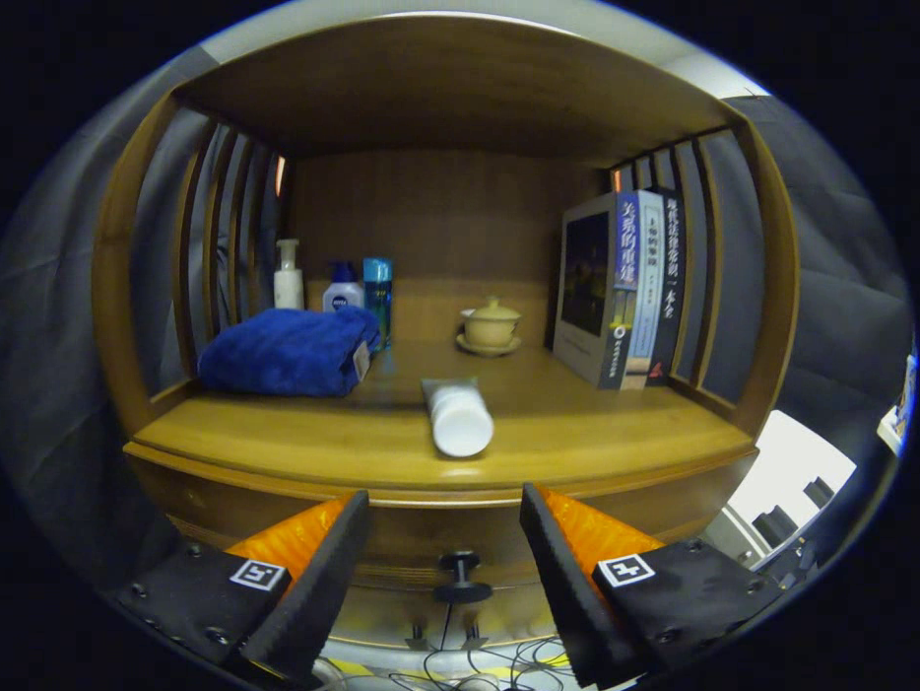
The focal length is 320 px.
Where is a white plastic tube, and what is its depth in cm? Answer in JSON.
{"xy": [459, 416], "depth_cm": 19.1}
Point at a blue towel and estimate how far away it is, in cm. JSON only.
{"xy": [288, 351], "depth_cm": 26.9}
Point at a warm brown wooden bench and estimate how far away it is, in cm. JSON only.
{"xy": [282, 444], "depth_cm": 20.6}
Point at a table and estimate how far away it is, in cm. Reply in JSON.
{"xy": [576, 444], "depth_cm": 21.8}
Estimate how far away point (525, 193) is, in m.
0.43
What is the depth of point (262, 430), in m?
0.22
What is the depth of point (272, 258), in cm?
40.8
